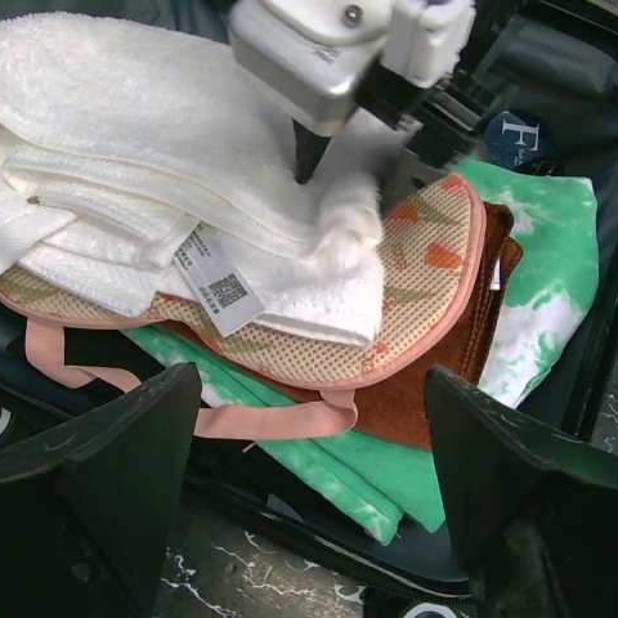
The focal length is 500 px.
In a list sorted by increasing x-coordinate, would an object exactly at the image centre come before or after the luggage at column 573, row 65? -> before
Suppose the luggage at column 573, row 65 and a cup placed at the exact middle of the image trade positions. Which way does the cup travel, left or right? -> right
